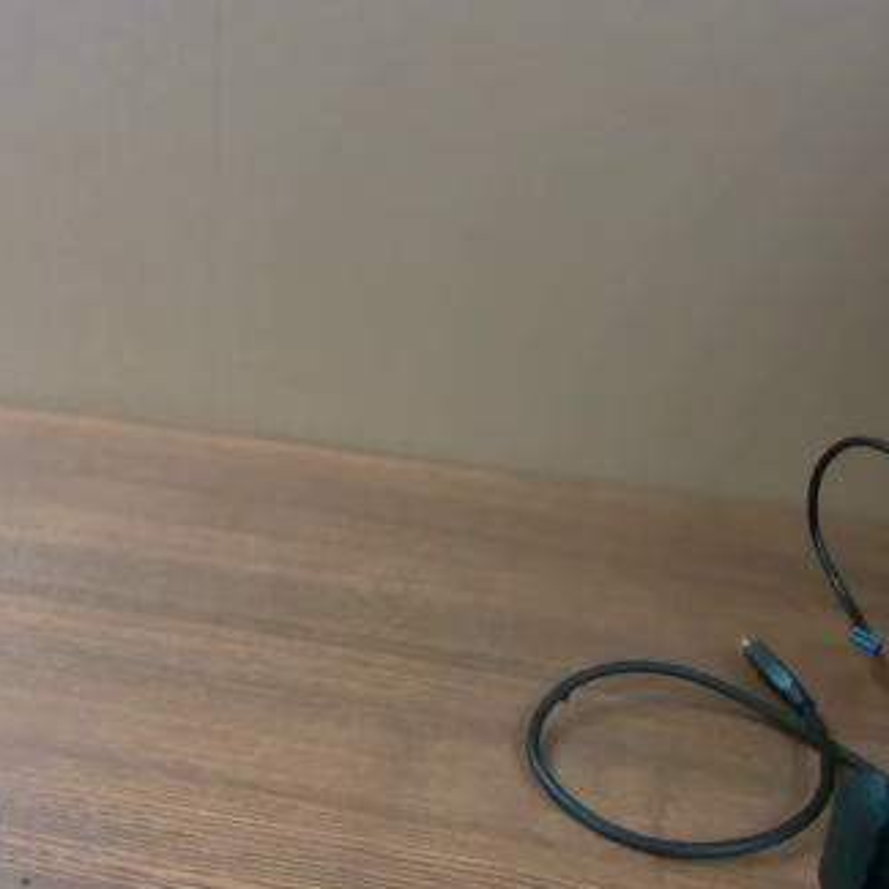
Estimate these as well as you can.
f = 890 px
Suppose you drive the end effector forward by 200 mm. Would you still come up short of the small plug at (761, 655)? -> Yes
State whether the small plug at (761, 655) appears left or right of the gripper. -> Should be right.
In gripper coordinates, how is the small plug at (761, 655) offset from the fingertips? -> Move 163 mm to the right, 180 mm down and 287 mm forward.
